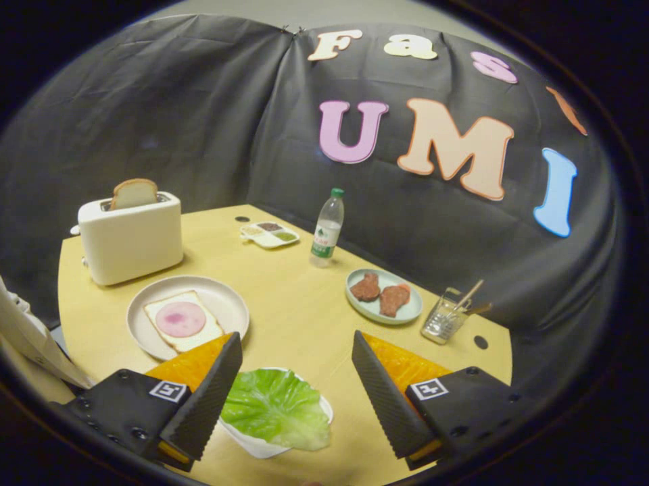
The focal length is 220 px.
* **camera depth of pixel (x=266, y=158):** 36.5 in
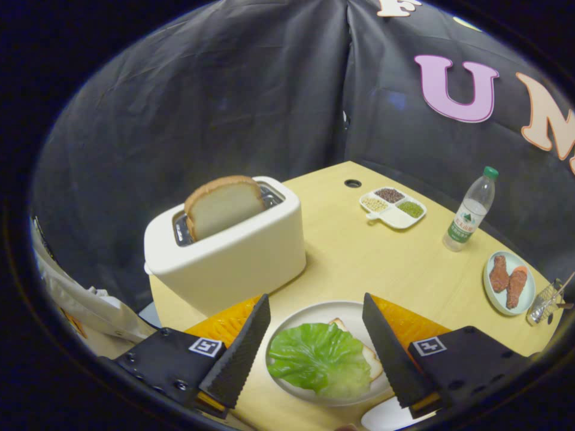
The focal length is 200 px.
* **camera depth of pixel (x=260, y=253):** 9.5 in
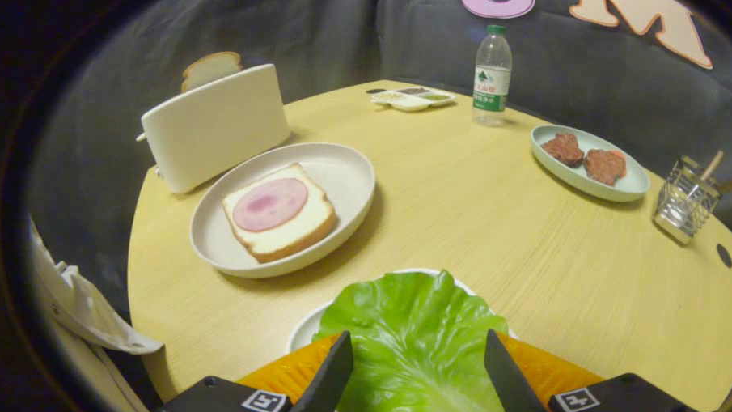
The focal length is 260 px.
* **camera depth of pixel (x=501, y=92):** 14.5 in
